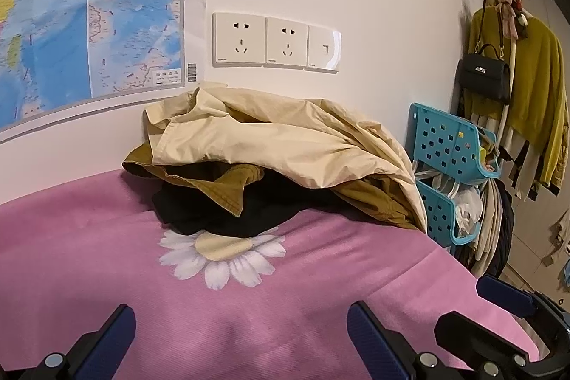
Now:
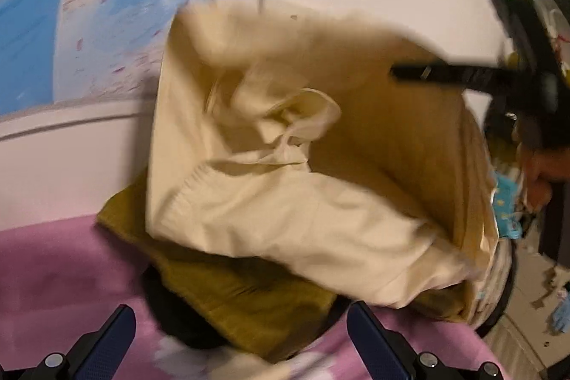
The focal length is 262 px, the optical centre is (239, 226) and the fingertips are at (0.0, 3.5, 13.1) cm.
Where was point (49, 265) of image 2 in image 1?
[85, 202]
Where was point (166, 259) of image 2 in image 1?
[166, 173]
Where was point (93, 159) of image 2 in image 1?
[118, 131]
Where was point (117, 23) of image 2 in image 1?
[124, 46]
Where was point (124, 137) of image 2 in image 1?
[138, 116]
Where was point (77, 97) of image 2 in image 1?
[106, 93]
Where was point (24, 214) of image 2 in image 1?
[72, 173]
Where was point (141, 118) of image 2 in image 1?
[147, 103]
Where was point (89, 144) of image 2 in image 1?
[116, 122]
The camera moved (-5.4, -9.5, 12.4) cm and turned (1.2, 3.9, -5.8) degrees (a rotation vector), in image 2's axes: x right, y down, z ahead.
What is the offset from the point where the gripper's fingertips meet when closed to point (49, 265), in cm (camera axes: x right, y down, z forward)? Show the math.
In image 1: (85, 202)
Lens distortion: too large to triangulate
Depth by eye ≈ 22.6 cm
Right of the camera ≈ -20.4 cm
Down from the camera ≈ 4.1 cm
Offset = (right, down, depth) - fingertips = (-20.4, 4.1, 22.6) - (0.0, 3.5, 13.1) = (-20.4, 0.6, 9.5) cm
Between the fingers? no
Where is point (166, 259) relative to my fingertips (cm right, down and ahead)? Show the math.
In image 1: (166, 173)
Lens distortion: small
Without the rotation = (166, 173) rotated by (-1.2, -3.9, 5.8) degrees = (152, 170)
Disparity in y = 170 - 259 = -89 px
Pixels from centre = 170 - 226 = -56 px
Depth = (focal length · move down - pixels from centre · move ahead) / disparity = (262 · (-9.5) - (-56) · 12.4) / (-89) = (-2489 - (-694.4)) / (-89) = -1794.6 / (-89) = 20.2 cm
Right of the camera ≈ -5.8 cm
Down from the camera ≈ 2.6 cm
Offset = (right, down, depth) - fingertips = (-5.8, 2.6, 20.2) - (0.0, 3.5, 13.1) = (-5.8, -0.9, 7.1) cm
Between the fingers? no
